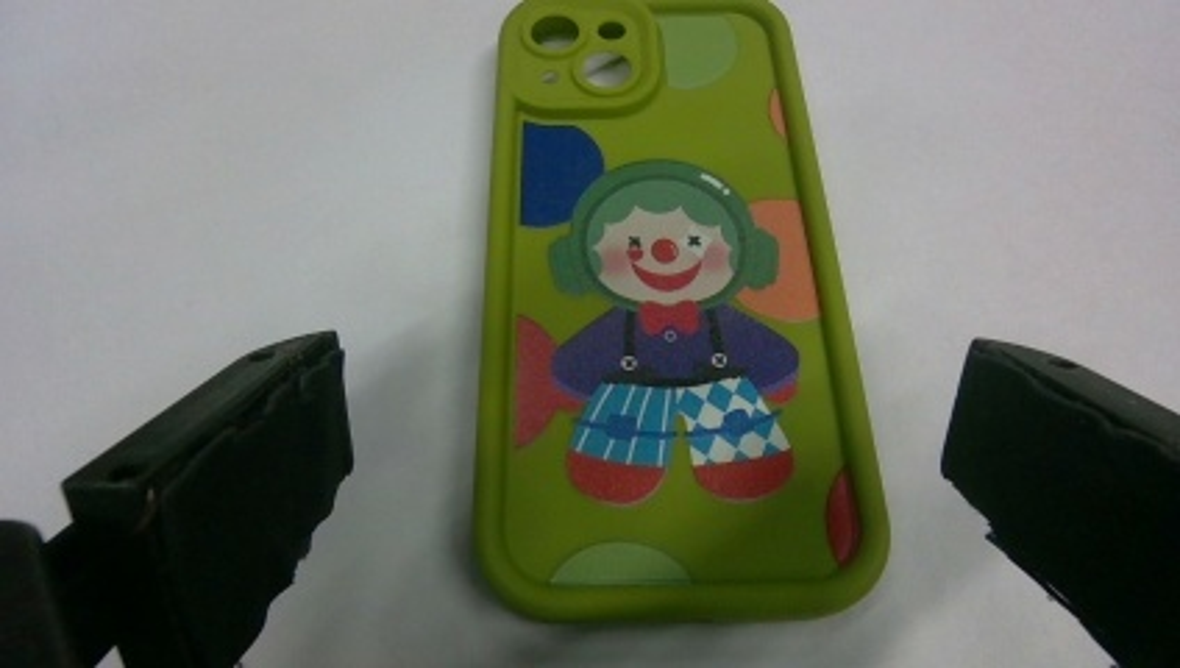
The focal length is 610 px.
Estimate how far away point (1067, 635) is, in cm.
11.1
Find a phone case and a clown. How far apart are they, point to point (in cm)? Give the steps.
Phone case: pixel (683, 499), depth ≈ 11.2 cm
Clown: pixel (674, 360), depth ≈ 12.1 cm
Offset in the image plane ≈ 2.5 cm
Depth offset = 12.1 − 11.2 = 0.9 cm
Straight-line distance = √(offset in the image plane² + depth offset²) = √(2.5² + 0.9²) = 2.7 cm
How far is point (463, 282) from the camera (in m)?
0.140
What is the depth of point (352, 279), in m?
0.141
